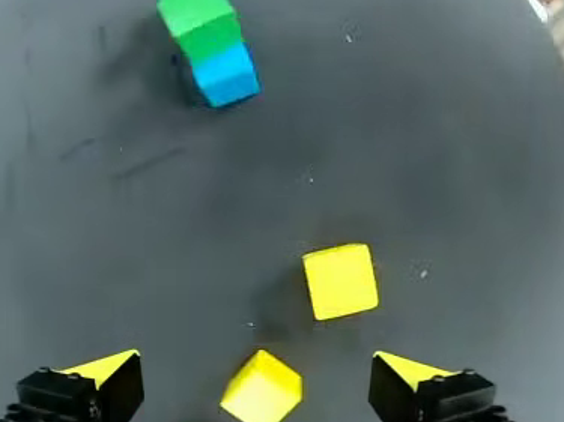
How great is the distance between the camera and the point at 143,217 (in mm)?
178

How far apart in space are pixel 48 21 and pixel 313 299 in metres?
0.325

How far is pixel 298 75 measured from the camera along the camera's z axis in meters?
0.181

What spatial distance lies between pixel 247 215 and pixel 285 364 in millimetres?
90

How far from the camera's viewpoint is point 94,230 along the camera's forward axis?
17.8cm

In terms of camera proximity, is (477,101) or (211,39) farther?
(477,101)

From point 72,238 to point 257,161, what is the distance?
0.133m

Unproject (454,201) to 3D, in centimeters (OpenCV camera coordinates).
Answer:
(10.6, -0.8, 17.3)

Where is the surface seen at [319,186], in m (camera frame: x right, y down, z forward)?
(0.021, -0.014, 0.176)

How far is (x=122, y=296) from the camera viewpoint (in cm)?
17.4

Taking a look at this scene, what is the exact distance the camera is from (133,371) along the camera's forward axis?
90 mm

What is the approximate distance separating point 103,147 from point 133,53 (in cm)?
7.3

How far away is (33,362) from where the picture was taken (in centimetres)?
17.1

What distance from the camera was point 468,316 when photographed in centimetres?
16.8

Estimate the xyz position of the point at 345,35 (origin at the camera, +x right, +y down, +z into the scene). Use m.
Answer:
(0.043, -0.116, 0.182)

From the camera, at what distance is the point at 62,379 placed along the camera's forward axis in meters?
0.063

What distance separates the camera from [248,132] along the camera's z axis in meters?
0.180

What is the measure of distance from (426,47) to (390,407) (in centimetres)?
21.0

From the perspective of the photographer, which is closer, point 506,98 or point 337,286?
point 337,286

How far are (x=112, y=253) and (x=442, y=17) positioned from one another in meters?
0.286
